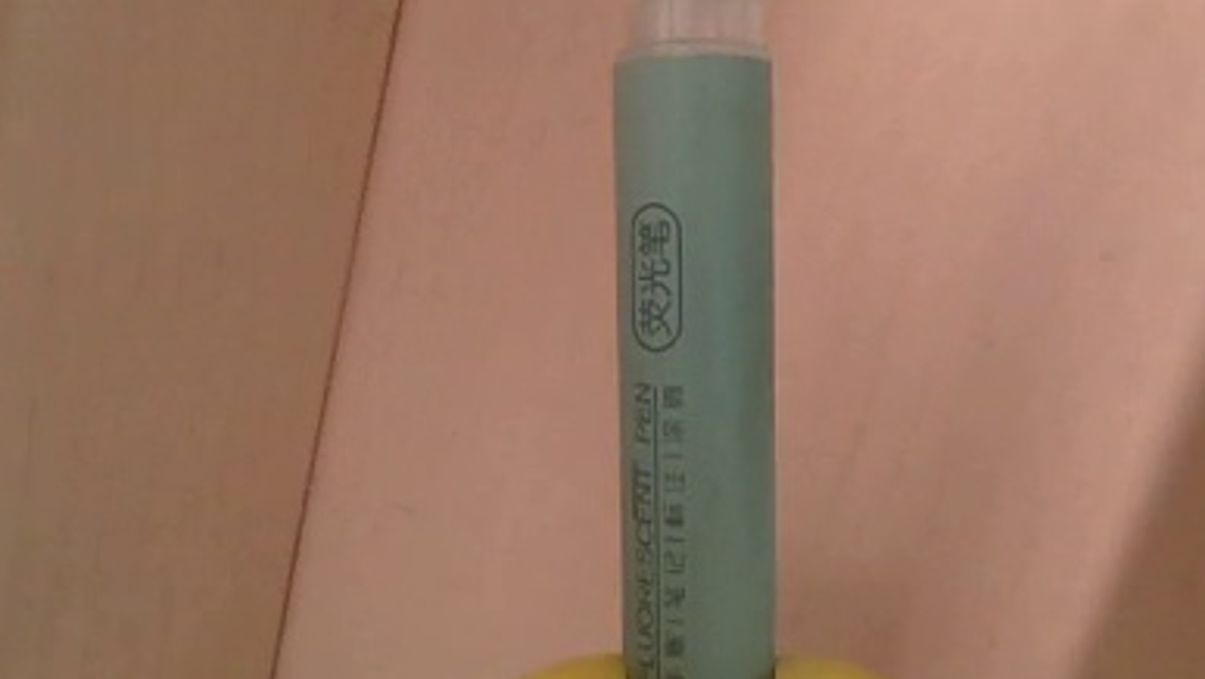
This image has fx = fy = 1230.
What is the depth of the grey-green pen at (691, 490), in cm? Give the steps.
Actual span ≈ 1.1 cm
Endpoints: (624, 491), (774, 489)
Apparent span = √((774 − 624)² + (491 − 489)²) = 150 px
Depth = focal length × actual span ÷ apparent span = 1230 × 1.1 ÷ 150 = 9.0 cm
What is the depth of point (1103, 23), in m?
0.099
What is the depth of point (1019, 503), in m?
0.107
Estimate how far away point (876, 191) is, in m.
0.109
